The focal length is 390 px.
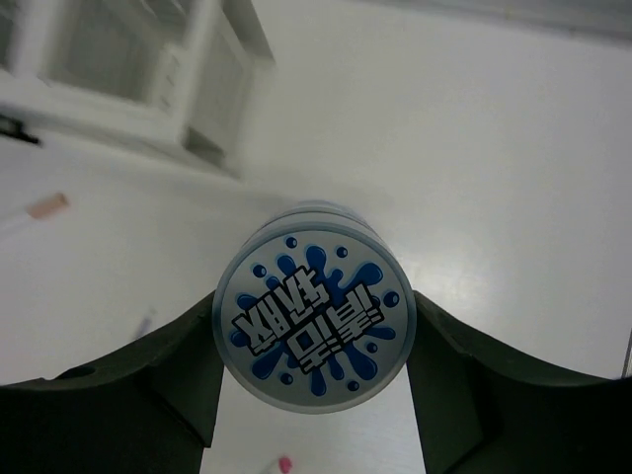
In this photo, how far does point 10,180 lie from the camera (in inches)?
13.55

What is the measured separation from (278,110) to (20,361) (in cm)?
32.0

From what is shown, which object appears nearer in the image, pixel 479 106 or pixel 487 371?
pixel 487 371

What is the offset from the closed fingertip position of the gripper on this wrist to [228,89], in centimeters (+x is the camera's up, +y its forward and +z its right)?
(13.1, 12.9, -6.5)

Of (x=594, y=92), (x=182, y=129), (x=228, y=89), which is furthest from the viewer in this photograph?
(x=594, y=92)

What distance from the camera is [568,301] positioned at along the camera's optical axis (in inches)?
12.54

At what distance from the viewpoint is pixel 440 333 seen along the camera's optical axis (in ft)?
0.323

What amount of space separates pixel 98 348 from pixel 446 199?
328 mm

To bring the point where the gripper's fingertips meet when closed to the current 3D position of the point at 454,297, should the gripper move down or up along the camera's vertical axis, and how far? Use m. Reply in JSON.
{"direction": "down", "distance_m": 0.025}

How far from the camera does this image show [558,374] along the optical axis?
0.224 feet

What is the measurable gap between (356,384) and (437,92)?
0.279 m

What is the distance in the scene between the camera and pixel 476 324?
322 millimetres

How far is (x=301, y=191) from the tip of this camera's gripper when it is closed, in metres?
0.193

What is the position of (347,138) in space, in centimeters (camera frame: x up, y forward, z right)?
(8.7, 32.9, 2.0)

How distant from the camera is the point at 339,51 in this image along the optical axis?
0.330 m

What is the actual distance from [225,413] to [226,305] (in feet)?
0.836

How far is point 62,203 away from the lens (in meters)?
0.339

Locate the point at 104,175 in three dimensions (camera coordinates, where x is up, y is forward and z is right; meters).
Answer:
(0.059, 0.340, -0.193)

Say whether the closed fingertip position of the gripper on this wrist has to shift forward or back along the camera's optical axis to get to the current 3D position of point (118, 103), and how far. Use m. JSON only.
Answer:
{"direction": "forward", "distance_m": 0.056}

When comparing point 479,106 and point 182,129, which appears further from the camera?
point 479,106

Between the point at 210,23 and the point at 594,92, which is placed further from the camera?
the point at 594,92

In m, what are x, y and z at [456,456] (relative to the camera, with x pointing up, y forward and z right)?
(-0.049, 0.088, 0.031)

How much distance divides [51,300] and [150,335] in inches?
12.35

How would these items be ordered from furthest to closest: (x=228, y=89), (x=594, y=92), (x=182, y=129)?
(x=594, y=92) → (x=228, y=89) → (x=182, y=129)

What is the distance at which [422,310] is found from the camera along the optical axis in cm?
11.9

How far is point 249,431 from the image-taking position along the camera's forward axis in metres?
0.332

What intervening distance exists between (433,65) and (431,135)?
60 millimetres
